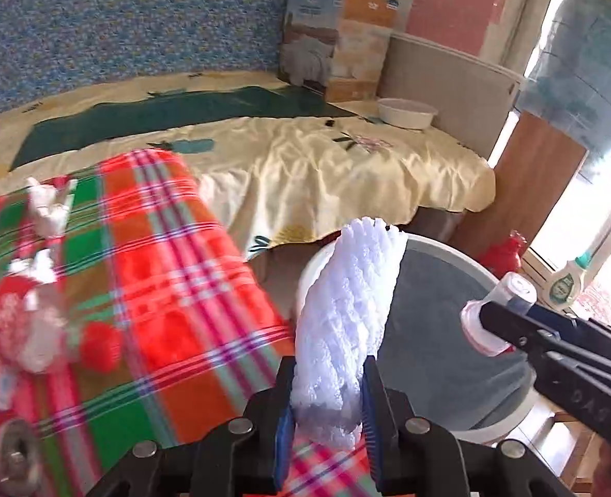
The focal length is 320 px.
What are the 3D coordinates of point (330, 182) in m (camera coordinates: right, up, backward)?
(0.052, 0.143, -0.679)

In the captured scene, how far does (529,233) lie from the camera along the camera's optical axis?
92.8cm

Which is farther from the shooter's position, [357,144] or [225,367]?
[357,144]

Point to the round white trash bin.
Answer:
(458, 335)

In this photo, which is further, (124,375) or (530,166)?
(530,166)

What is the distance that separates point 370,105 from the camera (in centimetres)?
124.4

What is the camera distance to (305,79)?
1255mm

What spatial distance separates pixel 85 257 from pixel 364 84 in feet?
4.317

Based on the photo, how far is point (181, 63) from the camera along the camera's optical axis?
1.170m

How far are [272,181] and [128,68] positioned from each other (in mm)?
1056

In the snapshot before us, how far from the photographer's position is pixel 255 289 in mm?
251

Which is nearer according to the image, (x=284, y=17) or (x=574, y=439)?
(x=574, y=439)

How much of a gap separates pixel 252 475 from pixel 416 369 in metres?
0.353

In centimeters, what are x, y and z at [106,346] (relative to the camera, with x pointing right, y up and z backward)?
(-11.7, -5.3, -15.1)

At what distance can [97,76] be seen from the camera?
99.0 cm

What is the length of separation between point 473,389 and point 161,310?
1.017ft

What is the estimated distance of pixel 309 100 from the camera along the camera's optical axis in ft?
3.801

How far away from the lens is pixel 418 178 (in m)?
0.780

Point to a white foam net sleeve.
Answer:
[345, 325]
